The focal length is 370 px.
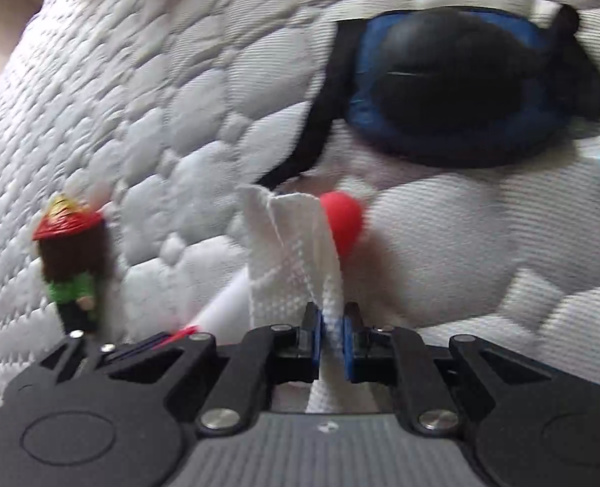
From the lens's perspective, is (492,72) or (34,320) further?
(34,320)

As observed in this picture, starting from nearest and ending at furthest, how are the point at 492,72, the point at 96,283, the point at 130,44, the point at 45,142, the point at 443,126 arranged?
the point at 492,72 < the point at 443,126 < the point at 96,283 < the point at 130,44 < the point at 45,142

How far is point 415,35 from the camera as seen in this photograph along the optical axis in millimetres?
145

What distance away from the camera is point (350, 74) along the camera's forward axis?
0.18 m

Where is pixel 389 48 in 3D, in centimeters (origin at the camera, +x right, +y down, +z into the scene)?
(4.1, -9.2, 15.5)

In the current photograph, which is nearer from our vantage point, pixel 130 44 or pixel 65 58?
pixel 130 44

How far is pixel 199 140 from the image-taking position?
25.6 cm

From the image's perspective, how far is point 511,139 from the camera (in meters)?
0.14

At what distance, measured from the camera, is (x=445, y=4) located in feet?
0.56

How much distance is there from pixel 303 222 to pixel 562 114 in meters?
0.12

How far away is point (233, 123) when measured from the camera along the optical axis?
0.24 m

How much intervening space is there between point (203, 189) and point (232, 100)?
0.07 meters

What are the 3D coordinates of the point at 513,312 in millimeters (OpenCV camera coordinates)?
(91, 31, 140)

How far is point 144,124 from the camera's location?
11.85 inches

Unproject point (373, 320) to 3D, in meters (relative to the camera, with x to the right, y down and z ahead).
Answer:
(0.035, 0.037, 0.173)

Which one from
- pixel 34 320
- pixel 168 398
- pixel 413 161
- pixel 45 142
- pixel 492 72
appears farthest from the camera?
pixel 45 142

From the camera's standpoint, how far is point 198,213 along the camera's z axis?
0.802ft

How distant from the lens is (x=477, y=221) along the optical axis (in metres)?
0.15

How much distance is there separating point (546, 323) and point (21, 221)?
2.182 feet

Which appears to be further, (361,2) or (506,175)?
(361,2)

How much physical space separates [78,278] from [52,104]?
1.301 feet

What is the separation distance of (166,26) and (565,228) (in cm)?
38.4

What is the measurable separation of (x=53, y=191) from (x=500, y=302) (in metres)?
0.49
